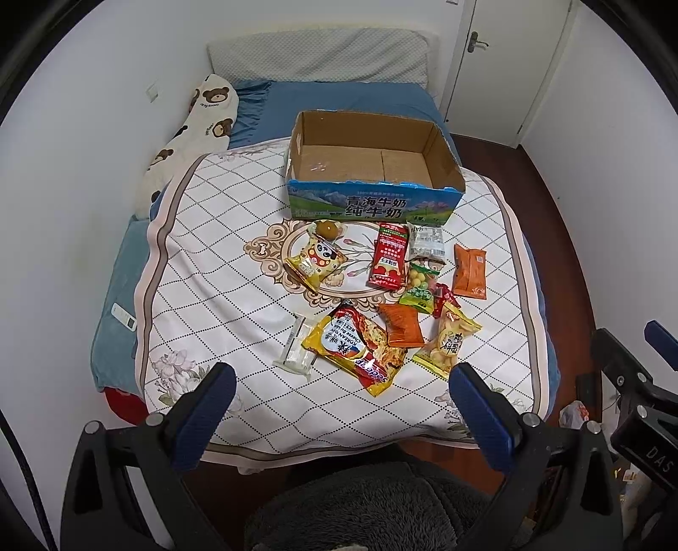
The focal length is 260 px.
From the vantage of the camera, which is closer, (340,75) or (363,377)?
(363,377)

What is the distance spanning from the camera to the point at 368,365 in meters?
0.417

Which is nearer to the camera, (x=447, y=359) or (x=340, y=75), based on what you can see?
(x=447, y=359)

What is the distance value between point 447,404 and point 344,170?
0.510m

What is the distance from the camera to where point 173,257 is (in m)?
0.426

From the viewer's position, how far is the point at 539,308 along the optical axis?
448 mm

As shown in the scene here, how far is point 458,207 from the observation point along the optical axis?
531 mm

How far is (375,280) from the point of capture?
462 millimetres

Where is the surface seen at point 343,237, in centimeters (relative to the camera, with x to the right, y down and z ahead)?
(0.5, -9.3, 48.7)

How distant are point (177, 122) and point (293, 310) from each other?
4.508 feet

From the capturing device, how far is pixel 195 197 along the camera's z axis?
46.9cm

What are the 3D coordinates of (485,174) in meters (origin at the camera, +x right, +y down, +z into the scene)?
(1.127, -0.874, 1.670)

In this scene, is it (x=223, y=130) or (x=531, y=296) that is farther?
(x=223, y=130)

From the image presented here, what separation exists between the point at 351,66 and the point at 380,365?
180.5cm

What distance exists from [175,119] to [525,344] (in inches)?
68.38

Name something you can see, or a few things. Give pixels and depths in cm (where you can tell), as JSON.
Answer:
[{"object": "open cardboard box", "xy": [373, 199], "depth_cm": 43.9}, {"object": "large yellow-and-red noodle packet", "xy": [360, 348], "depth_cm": 42.7}, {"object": "orange pouch", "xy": [401, 324], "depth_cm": 44.6}, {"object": "clear wrapped bar", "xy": [297, 346]}, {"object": "panda-print bag", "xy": [316, 261], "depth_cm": 47.0}, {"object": "bed", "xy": [204, 237], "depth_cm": 45.0}]

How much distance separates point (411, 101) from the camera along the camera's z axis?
49.64 inches

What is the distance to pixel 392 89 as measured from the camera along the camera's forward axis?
1318 mm
